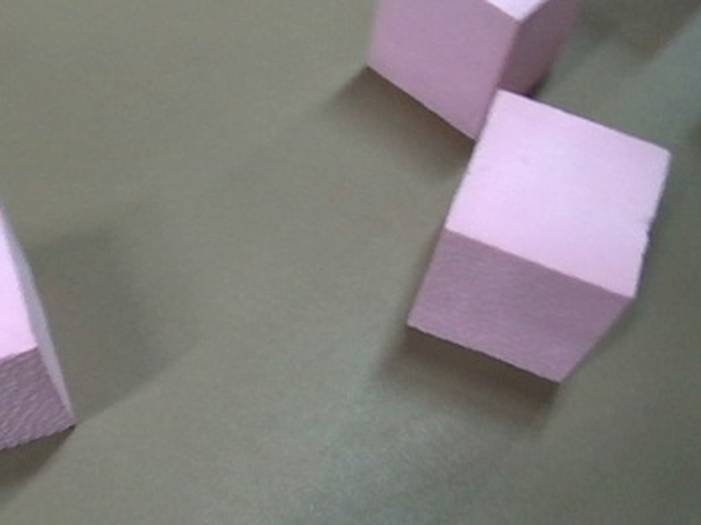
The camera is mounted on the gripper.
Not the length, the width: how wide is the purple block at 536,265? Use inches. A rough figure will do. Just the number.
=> 2
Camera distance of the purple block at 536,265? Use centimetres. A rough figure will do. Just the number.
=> 23
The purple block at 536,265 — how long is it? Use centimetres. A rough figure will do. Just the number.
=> 8
